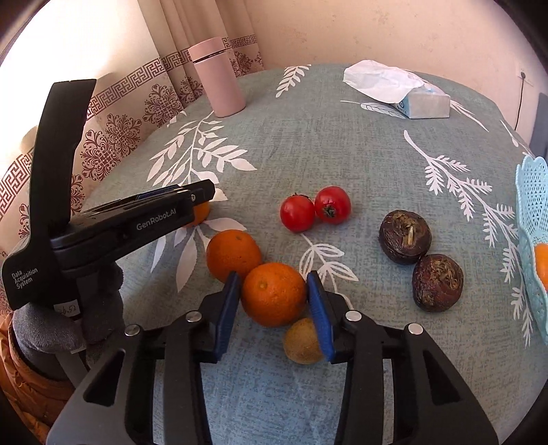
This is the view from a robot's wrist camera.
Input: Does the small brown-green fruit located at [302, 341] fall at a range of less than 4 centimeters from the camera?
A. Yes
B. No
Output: B
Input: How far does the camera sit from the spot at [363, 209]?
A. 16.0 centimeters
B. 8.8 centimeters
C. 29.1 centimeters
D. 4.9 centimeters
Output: A
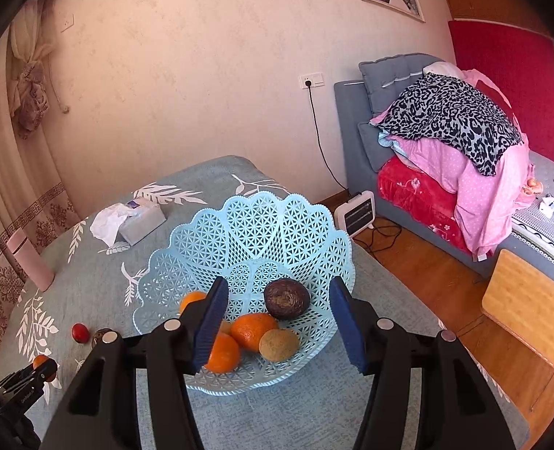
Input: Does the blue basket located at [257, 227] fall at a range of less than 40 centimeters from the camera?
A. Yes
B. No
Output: A
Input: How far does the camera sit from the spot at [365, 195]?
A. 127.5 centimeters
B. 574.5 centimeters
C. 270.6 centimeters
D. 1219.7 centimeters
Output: A
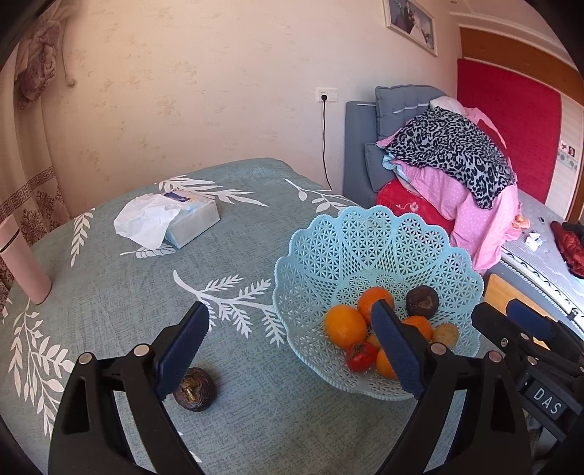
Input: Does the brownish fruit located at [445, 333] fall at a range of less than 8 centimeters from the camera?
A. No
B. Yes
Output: A
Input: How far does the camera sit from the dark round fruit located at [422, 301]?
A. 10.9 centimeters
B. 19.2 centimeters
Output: B
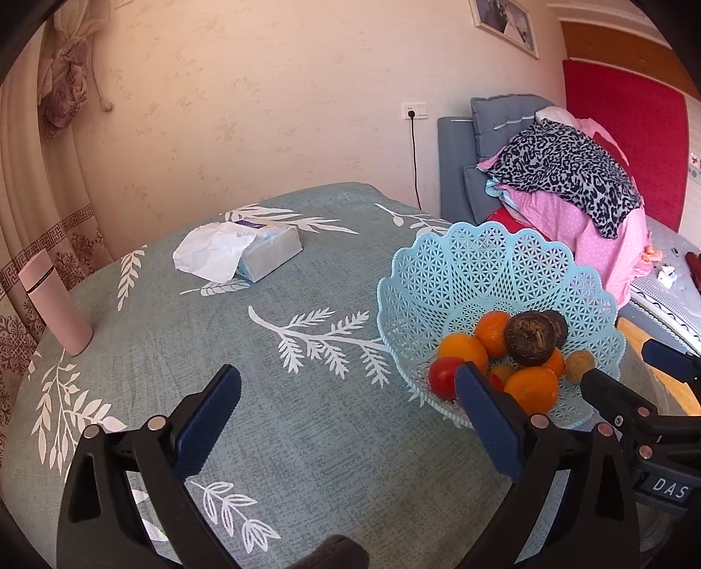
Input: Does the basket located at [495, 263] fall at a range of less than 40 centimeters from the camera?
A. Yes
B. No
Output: A
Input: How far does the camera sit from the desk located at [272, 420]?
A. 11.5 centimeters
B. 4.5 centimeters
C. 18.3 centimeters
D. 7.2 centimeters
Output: C
